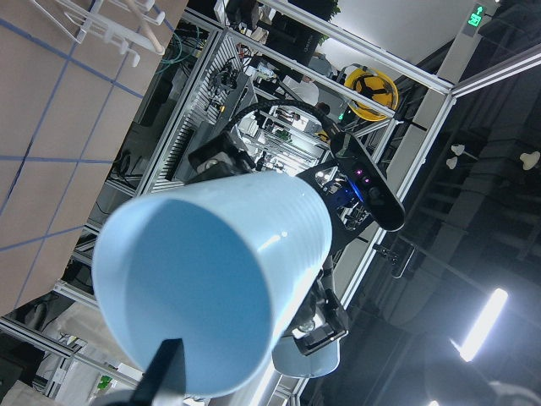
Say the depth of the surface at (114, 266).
~6.1 inches
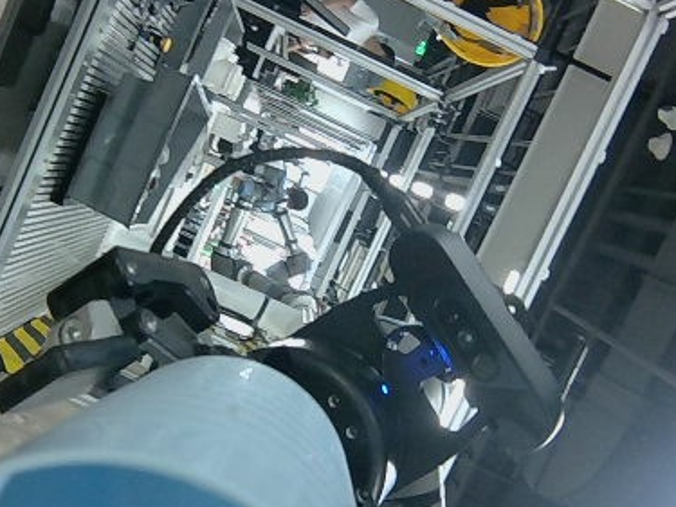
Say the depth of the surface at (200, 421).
~5.4 inches
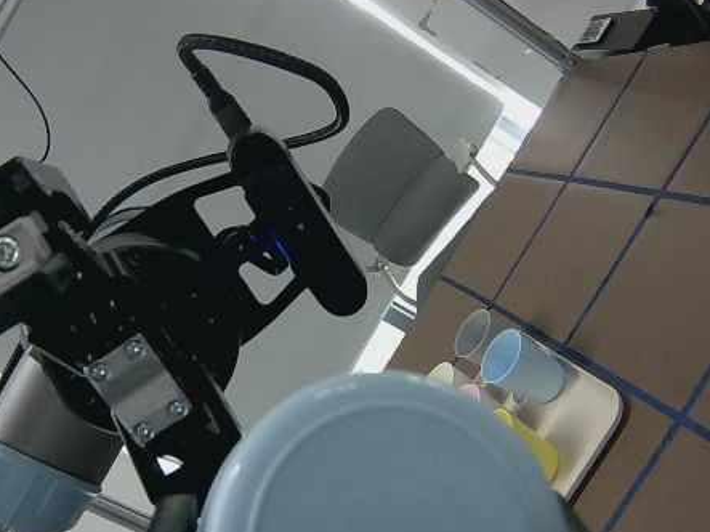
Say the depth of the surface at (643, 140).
~43.3 inches
